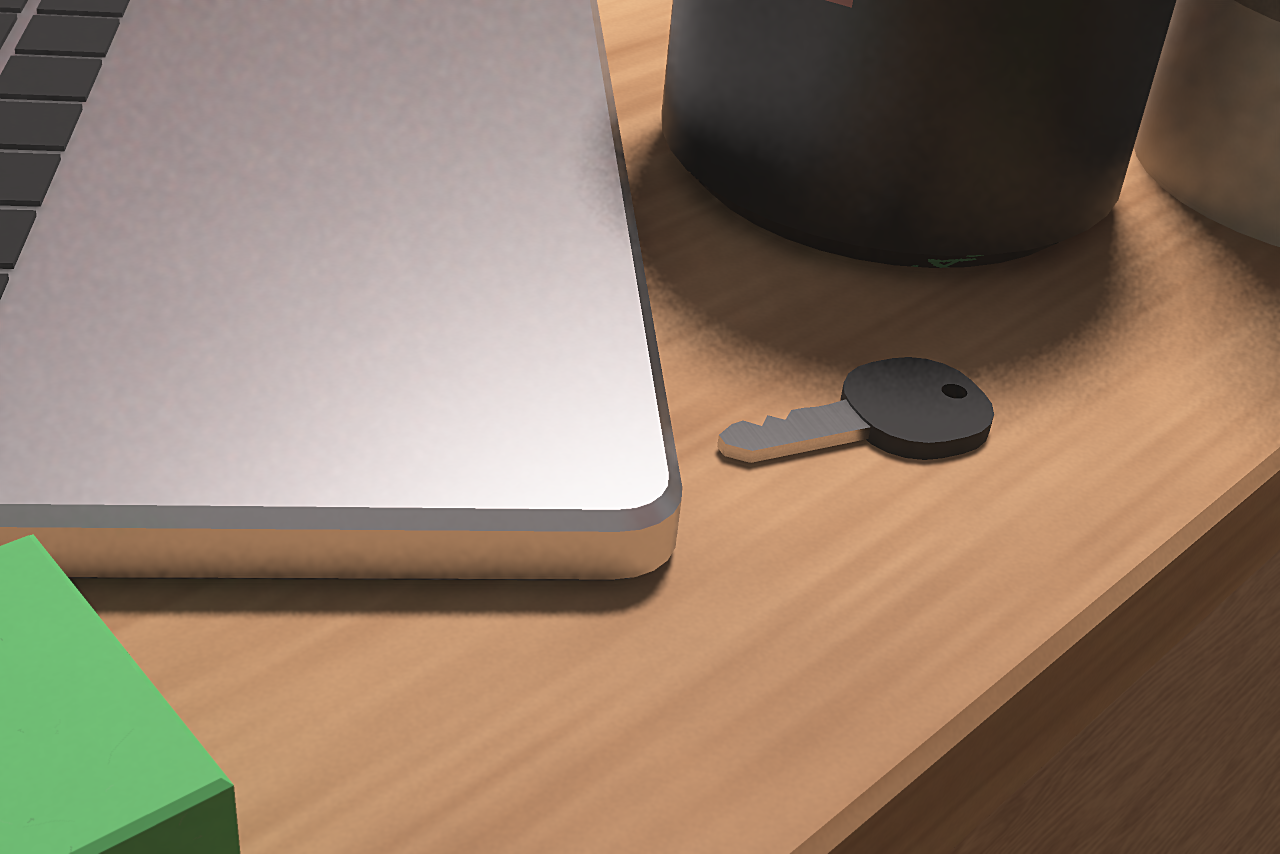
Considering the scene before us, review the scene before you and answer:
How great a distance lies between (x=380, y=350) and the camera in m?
0.228

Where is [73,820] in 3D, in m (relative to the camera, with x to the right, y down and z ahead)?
(-0.049, 0.034, 0.139)

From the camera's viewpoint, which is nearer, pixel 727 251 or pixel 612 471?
pixel 612 471

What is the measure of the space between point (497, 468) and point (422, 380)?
0.072 ft

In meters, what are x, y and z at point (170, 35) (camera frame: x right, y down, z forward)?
(-0.090, -0.075, 0.309)

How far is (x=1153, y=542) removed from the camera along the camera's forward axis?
0.227 m

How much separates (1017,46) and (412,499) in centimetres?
12.4

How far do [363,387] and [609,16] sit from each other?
0.173m

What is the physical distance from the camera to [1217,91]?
30.1cm

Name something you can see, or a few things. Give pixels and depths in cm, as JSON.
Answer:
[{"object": "key", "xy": [878, 414], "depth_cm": 24.1}]

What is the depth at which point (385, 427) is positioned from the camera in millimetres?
214

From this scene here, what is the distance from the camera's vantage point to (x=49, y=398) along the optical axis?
21.3cm

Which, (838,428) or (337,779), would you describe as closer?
(337,779)

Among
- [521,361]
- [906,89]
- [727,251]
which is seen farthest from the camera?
[727,251]

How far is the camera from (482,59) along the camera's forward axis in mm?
312

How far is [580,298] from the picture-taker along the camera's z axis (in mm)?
244

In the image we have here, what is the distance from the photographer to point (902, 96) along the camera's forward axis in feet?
0.854

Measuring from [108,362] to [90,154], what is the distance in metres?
0.063
